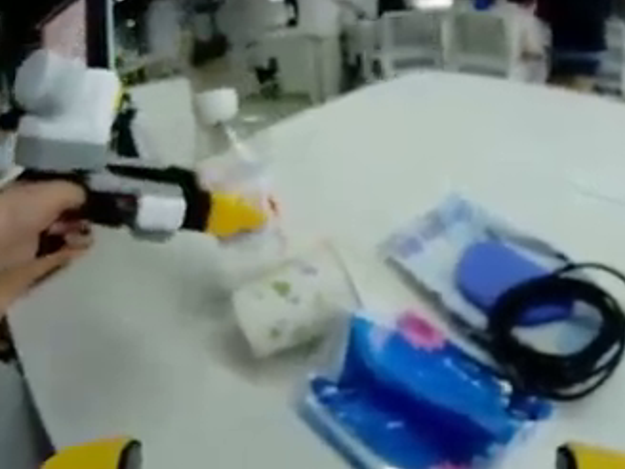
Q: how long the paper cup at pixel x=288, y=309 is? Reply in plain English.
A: I'd guess 7.9 cm.
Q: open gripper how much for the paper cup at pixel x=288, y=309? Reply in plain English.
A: Around 5.5 cm, I'd say.
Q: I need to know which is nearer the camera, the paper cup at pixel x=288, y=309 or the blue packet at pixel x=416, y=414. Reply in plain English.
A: The closer one is the blue packet.
